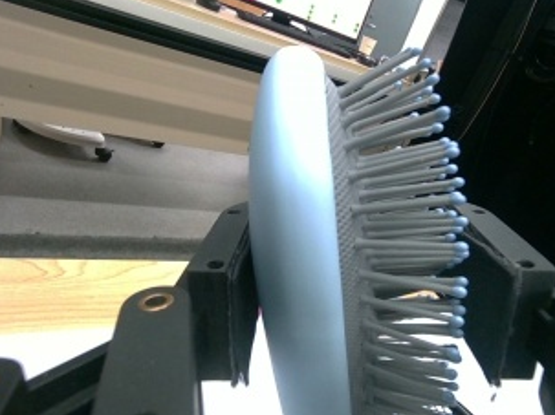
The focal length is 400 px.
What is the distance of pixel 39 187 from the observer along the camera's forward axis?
1469mm

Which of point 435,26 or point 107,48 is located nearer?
point 107,48

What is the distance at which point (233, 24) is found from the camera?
119.9 centimetres

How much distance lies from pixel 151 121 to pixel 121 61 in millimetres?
198

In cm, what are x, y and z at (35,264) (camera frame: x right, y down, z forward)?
(-18.9, 4.5, 32.8)

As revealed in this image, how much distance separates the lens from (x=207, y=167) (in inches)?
80.90

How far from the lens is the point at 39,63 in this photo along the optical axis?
1.096m

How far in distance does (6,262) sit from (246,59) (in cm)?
74.0

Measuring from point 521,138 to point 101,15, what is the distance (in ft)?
4.206

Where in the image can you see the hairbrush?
(293, 236)

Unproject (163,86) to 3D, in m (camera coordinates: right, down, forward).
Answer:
(-0.338, -0.364, 1.228)

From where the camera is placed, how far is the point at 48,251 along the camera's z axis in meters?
1.220

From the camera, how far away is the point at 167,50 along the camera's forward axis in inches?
45.74

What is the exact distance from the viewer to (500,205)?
1344 mm

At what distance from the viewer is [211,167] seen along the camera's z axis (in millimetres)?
2065

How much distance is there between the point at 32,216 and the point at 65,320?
1215mm

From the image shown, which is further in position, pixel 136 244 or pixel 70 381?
pixel 136 244

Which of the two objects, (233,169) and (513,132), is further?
(233,169)
